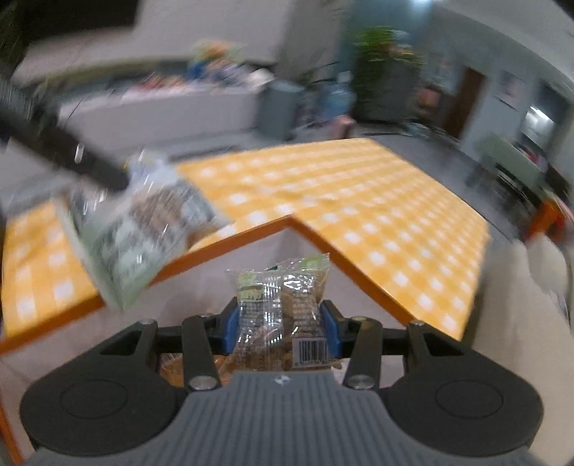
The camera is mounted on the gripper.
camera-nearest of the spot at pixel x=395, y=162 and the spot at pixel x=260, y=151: The spot at pixel x=260, y=151.
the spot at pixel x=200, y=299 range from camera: 22.7 centimetres.
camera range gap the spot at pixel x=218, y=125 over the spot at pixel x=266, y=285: 145.1 centimetres.
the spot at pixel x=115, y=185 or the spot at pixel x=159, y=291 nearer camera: The spot at pixel x=115, y=185.
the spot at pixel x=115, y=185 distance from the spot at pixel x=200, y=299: 12.6 centimetres.
